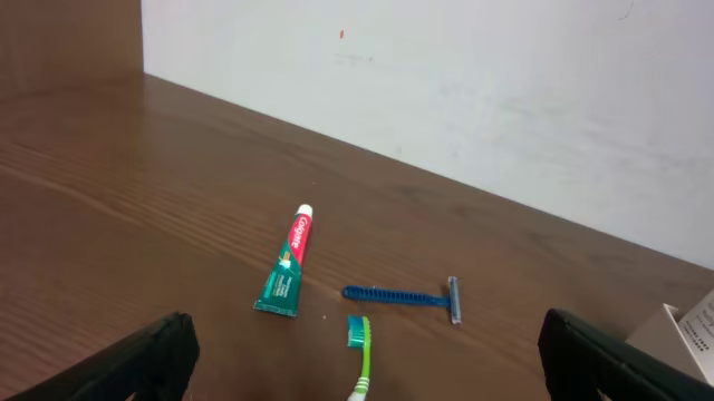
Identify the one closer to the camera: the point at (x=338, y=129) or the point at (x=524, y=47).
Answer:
the point at (x=524, y=47)
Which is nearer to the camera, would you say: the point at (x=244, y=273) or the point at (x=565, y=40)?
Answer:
the point at (x=244, y=273)
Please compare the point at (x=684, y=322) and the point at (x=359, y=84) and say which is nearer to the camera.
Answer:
the point at (x=684, y=322)
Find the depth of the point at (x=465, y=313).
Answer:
0.355m
